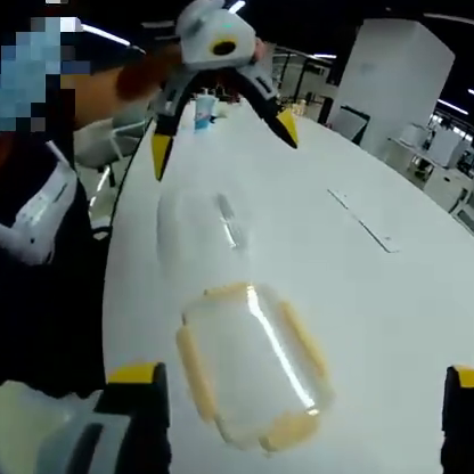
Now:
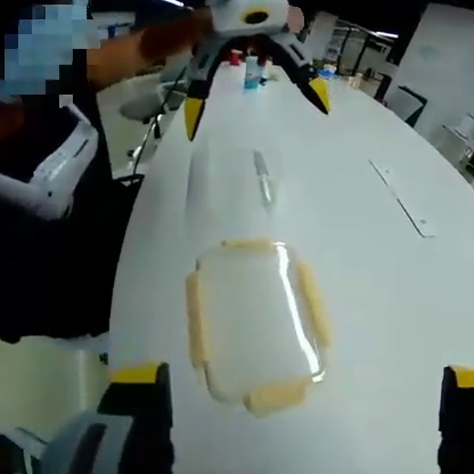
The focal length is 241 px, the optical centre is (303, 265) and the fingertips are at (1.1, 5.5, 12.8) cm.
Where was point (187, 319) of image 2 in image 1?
[185, 372]
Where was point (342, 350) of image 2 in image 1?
[340, 377]
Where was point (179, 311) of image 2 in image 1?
[176, 365]
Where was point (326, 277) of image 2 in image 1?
[310, 311]
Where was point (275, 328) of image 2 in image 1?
[272, 369]
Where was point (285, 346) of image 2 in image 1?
[285, 384]
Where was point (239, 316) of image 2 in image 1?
[236, 363]
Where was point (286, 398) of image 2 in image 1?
[298, 432]
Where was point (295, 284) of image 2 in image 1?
[283, 324]
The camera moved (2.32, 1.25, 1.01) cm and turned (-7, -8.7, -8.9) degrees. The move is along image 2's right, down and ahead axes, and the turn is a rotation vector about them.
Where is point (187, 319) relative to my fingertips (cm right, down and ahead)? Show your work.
In image 1: (185, 372)
Lens distortion: too large to triangulate
Depth ≈ 26.2 cm
Right of the camera ≈ -14.0 cm
Down from the camera ≈ 6.5 cm
Offset = (right, down, depth) − fingertips = (-14.0, 6.5, 26.2) − (1.1, 5.5, 12.8) = (-15.1, 1.0, 13.4) cm
Is that point where the fingertips would close? no
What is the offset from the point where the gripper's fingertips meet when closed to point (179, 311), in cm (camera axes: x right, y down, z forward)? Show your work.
In image 1: (176, 365)
Lens distortion: too large to triangulate
Depth ≈ 26.5 cm
Right of the camera ≈ -15.3 cm
Down from the camera ≈ 5.6 cm
Offset = (right, down, depth) − fingertips = (-15.3, 5.6, 26.5) − (1.1, 5.5, 12.8) = (-16.4, 0.1, 13.7) cm
Is that point where the fingertips would close? no
